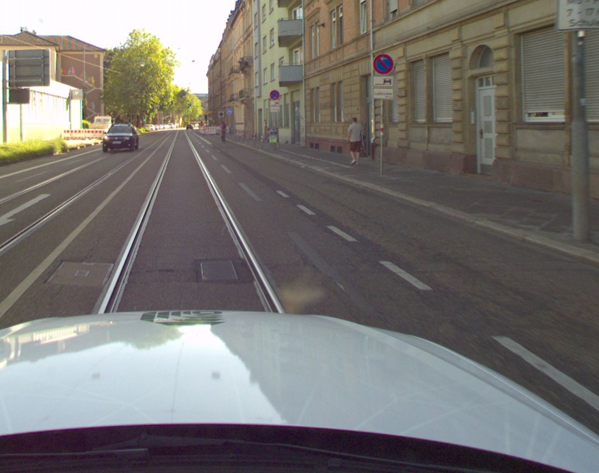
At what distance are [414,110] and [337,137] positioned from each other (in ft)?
24.9

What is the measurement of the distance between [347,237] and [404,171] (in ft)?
29.8

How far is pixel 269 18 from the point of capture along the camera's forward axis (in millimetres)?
39160

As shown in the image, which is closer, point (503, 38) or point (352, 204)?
point (352, 204)

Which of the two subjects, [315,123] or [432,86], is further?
[315,123]

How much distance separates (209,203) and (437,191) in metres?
4.98

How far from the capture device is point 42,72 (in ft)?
98.2

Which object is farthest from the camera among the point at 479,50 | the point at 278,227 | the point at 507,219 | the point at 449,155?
the point at 449,155

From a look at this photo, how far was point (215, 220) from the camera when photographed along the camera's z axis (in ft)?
26.1

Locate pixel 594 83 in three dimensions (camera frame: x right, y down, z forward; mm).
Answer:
(5360, -2923, 10565)

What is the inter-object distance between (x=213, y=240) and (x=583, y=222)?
537 cm

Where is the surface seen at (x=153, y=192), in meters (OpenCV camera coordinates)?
(-3.25, -0.88, 10.89)

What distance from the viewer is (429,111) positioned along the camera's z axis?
16.1 m

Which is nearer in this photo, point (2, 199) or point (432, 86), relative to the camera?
point (2, 199)

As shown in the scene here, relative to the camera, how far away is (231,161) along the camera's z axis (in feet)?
67.1

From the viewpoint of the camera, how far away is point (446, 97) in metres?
15.5

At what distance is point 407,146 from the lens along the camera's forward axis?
17488 millimetres

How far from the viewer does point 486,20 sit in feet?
42.0

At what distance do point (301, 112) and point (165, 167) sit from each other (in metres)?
15.5

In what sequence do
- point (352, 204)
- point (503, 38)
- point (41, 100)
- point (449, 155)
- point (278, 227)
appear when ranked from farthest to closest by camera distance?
1. point (41, 100)
2. point (449, 155)
3. point (503, 38)
4. point (352, 204)
5. point (278, 227)

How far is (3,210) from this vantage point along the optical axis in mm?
7872

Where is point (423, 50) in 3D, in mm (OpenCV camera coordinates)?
(3752, -5662, 15908)

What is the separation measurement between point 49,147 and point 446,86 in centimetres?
2032
